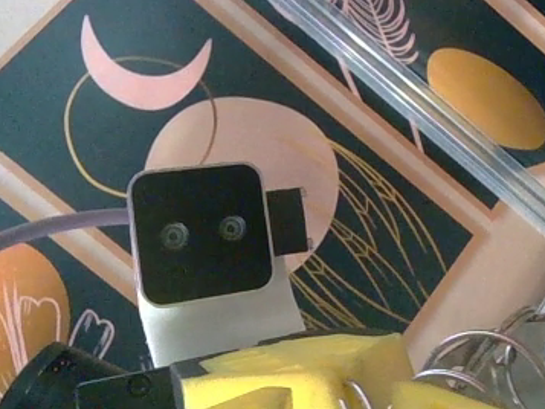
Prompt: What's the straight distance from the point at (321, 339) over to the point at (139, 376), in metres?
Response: ~0.053 metres

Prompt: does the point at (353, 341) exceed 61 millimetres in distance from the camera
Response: yes

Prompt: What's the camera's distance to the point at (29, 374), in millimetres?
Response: ~241 millimetres

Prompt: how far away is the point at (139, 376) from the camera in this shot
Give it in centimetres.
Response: ~17.3 centimetres

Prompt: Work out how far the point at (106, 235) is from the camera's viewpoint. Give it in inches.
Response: ~30.1 inches

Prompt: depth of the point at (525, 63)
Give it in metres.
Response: ~0.619 metres

